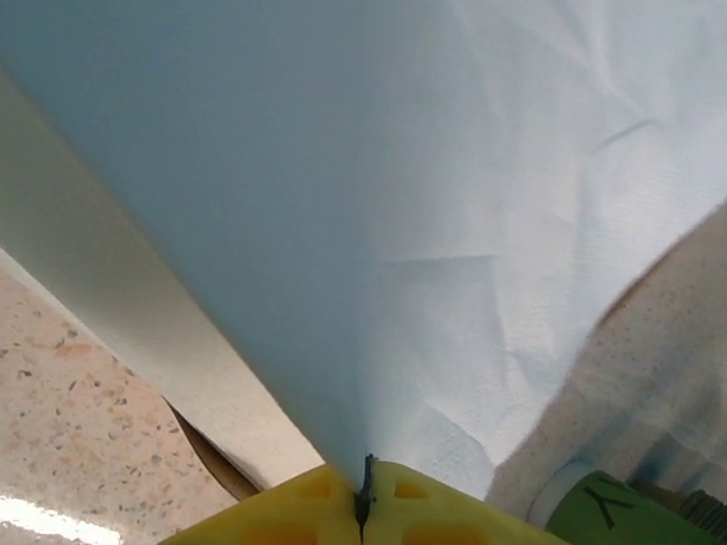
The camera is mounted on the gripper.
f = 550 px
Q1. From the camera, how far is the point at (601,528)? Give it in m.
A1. I'd say 0.319 meters.

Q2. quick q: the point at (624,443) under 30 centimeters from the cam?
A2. No

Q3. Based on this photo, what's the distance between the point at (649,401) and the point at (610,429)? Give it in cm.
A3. It comes to 5.0 centimeters.

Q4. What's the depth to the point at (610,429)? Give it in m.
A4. That's 0.384 meters.

